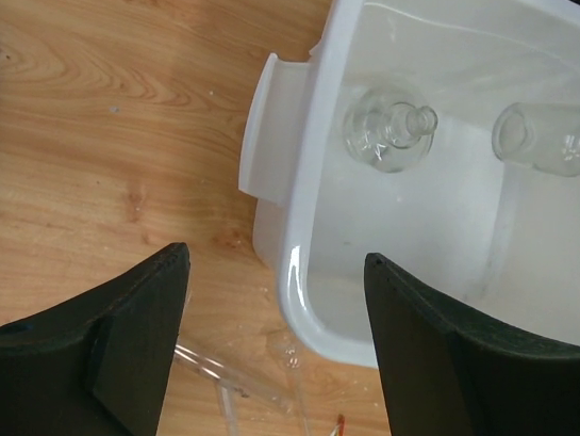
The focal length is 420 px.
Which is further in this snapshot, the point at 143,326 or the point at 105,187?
the point at 105,187

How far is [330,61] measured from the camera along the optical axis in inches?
8.13

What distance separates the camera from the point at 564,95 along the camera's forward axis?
340mm

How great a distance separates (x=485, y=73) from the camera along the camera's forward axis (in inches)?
13.12

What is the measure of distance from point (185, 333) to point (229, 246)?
85 mm

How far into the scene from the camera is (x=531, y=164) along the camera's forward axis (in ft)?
0.959

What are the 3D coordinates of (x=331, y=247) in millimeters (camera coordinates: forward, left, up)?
(404, -40, -29)

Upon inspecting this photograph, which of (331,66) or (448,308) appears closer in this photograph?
(448,308)

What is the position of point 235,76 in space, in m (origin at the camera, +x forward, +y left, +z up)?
(0.370, 0.049, 0.127)

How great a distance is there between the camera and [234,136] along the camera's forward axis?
1.219 ft

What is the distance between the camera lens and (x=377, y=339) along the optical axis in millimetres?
129

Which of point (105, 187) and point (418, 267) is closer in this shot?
point (105, 187)

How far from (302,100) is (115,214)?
205 mm

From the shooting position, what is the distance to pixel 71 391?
6.7 centimetres

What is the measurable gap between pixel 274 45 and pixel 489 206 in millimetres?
285

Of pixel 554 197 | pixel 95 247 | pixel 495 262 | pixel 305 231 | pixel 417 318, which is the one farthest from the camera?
pixel 495 262

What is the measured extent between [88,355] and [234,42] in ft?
1.140

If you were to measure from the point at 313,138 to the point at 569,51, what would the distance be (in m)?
0.209

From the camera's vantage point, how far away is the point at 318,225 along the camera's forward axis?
399mm

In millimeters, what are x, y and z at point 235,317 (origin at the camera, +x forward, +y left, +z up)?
(379, 49, -90)

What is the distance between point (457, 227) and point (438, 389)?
39.5 centimetres

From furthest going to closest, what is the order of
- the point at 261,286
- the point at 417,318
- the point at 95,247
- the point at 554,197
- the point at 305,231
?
the point at 554,197
the point at 261,286
the point at 95,247
the point at 305,231
the point at 417,318

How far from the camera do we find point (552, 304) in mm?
403
